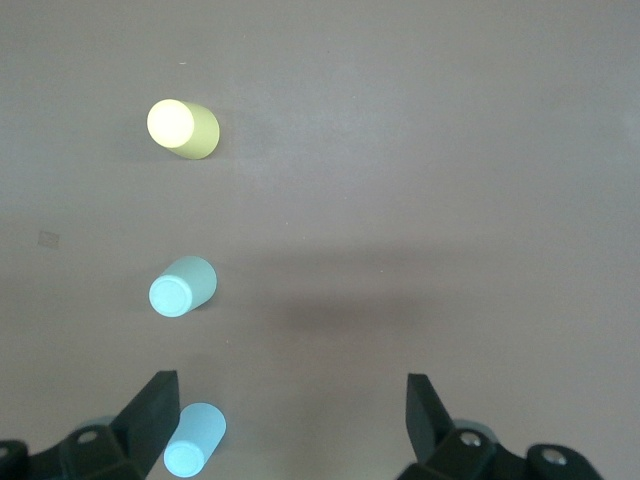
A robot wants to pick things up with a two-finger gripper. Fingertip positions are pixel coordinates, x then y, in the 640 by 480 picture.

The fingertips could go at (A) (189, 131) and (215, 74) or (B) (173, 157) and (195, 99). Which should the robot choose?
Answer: B

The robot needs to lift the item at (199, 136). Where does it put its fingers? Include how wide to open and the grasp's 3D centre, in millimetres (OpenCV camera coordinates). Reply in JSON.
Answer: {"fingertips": [[173, 159], [192, 95]], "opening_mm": 82, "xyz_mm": [-173, -141, 479]}

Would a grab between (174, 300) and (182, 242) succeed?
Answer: No

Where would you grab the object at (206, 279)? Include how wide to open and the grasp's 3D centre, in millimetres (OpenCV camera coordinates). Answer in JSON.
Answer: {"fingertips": [[162, 263], [201, 311]], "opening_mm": 83, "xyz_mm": [-189, 63, 521]}

